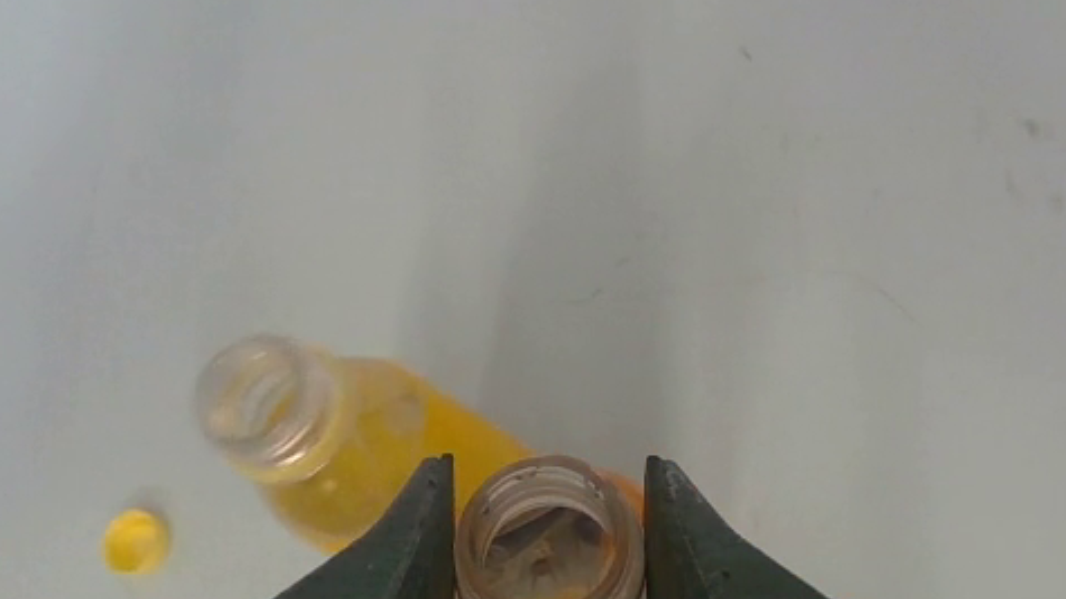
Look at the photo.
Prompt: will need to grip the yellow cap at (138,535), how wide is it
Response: Roughly 1.3 inches.

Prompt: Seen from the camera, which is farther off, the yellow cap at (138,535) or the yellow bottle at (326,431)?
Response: The yellow cap is more distant.

